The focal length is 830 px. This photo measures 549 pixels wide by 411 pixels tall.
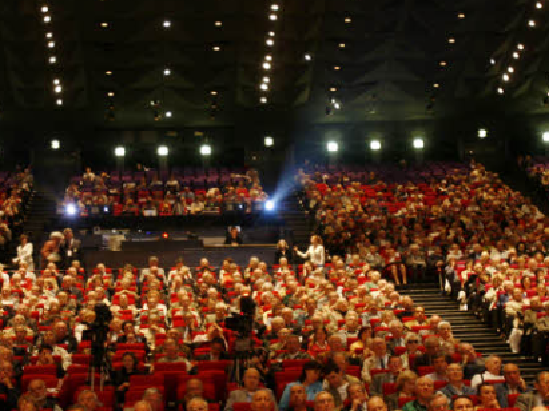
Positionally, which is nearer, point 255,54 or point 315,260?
point 315,260

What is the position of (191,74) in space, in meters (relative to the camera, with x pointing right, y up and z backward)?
(-2.44, 3.88, -24.45)

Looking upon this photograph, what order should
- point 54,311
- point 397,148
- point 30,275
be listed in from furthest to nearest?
point 397,148 > point 30,275 > point 54,311

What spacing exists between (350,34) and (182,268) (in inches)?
387

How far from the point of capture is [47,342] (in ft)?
33.4

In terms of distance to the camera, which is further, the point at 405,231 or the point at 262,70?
the point at 262,70

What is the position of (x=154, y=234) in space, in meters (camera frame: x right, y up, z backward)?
(-3.02, -0.72, -20.76)

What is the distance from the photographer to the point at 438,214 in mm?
20337

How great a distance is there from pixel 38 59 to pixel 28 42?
0.87m

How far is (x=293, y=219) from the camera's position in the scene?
851 inches

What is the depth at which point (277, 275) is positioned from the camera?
15.2 meters

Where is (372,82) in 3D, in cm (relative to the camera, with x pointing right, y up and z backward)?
(292, 371, -2528)

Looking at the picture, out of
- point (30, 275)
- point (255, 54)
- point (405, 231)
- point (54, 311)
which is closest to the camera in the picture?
point (54, 311)

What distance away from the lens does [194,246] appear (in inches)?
768

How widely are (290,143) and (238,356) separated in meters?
19.8

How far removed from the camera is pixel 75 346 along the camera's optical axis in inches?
414

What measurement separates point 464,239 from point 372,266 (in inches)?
113

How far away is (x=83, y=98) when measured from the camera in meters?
25.0

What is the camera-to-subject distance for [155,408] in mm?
7515

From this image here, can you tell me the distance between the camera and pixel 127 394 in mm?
8072

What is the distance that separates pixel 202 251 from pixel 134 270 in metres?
2.13

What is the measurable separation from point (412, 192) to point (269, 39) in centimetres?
569

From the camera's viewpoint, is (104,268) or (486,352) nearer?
(486,352)
